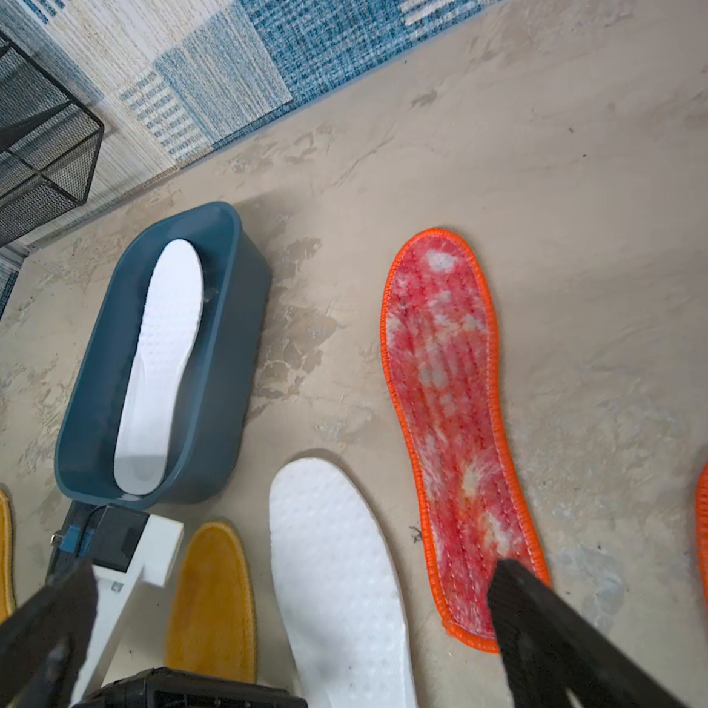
Question: Does the extended centerline of the gripper come within 3 centimetres of the teal storage box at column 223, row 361?
a) No
b) Yes
Answer: a) No

Question: How far should I advance the hand so its fingertips are level with the teal storage box?
a) 21.6 centimetres
b) 12.0 centimetres
Answer: a) 21.6 centimetres

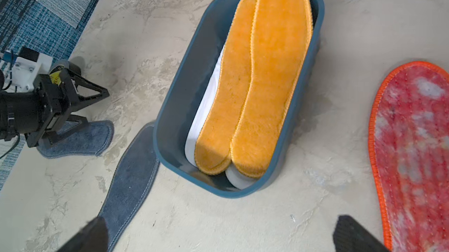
Question: How far should I advance the hand so its fingertips are level with the dark teal storage box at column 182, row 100?
a) 211.3 centimetres
b) 23.1 centimetres
c) 48.3 centimetres
d) 101.0 centimetres
Answer: b) 23.1 centimetres

